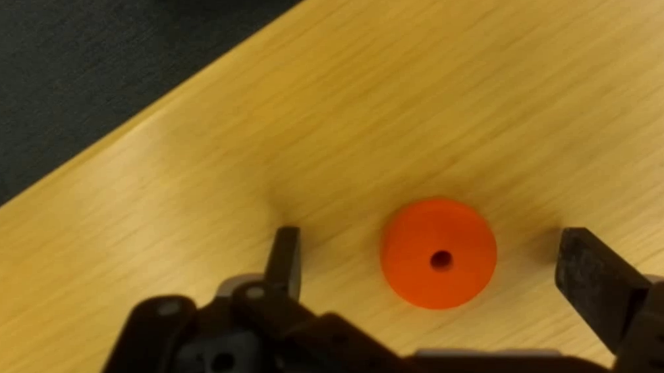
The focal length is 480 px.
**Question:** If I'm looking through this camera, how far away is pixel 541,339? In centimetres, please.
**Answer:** 17 cm

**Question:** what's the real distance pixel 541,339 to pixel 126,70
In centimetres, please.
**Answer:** 120 cm

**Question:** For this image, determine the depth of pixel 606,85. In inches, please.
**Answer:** 6 in

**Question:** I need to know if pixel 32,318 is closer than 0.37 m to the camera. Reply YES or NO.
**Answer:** YES

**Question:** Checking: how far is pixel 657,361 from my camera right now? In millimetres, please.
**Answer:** 85 mm

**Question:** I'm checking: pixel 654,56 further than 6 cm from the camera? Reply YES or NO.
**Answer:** YES

